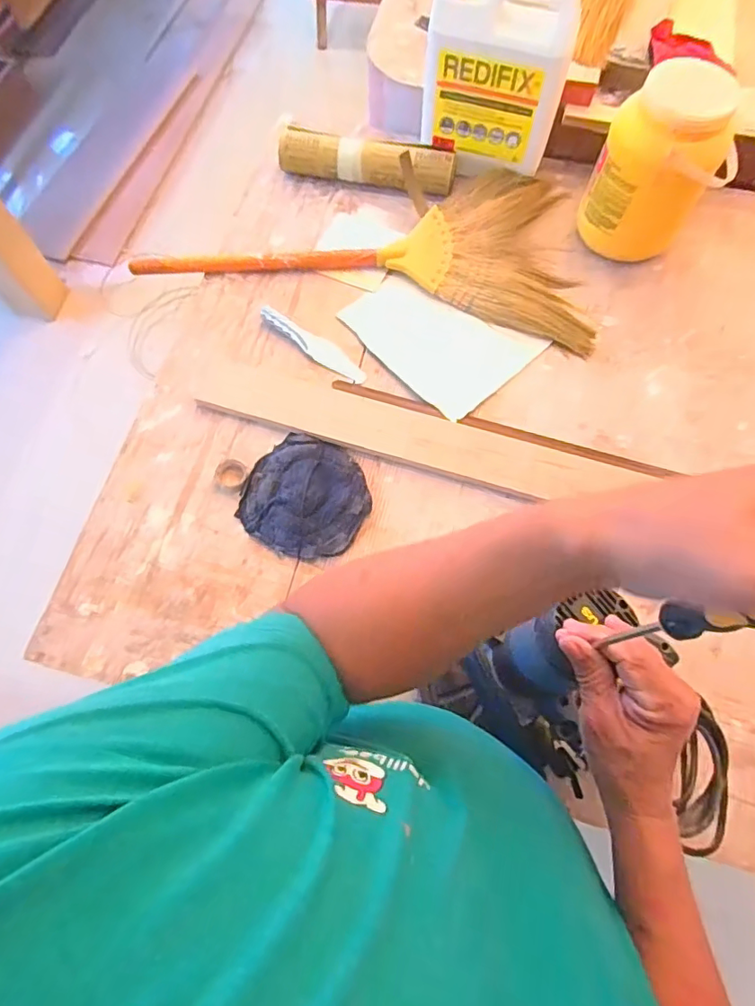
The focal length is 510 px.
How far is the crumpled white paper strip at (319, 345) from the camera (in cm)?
79.2
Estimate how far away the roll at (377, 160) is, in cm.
88.5
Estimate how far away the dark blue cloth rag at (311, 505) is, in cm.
69.4
